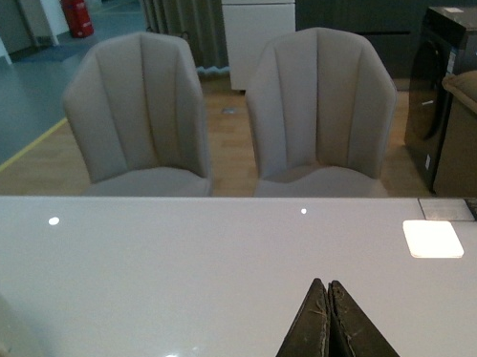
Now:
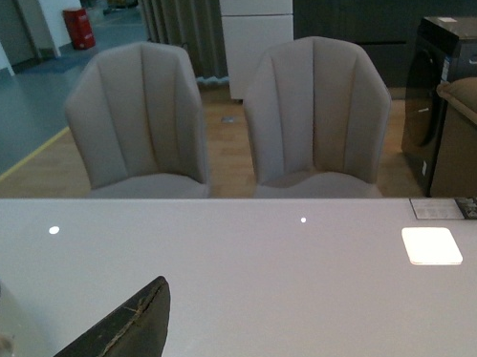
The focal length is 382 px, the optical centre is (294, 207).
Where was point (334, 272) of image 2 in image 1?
[340, 275]
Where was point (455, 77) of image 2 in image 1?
[461, 70]
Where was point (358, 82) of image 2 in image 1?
[364, 75]
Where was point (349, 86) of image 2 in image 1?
[354, 79]
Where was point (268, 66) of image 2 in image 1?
[271, 58]
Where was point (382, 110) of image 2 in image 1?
[388, 104]
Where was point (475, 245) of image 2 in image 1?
out of view
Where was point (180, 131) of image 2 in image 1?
[180, 124]
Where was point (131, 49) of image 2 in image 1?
[130, 39]
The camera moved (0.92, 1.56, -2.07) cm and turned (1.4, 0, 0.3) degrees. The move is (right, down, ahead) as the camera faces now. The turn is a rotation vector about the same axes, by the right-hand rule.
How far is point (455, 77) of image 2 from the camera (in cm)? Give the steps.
In image 1: (461, 70)
Lens distortion: small
Corrected for the turn = (461, 70) rotated by (-1.4, 0, -0.3) degrees = (459, 80)
Parallax in x = 459 - 455 = 4 px, too small to triangulate
Depth ~ 165.1 cm
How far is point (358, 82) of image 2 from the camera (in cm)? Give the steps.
In image 1: (364, 75)
Lens distortion: small
Corrected for the turn = (364, 75) rotated by (-1.4, 0, -0.3) degrees = (363, 85)
Parallax in x = 363 - 358 = 5 px, too small to triangulate
Depth ~ 113.8 cm
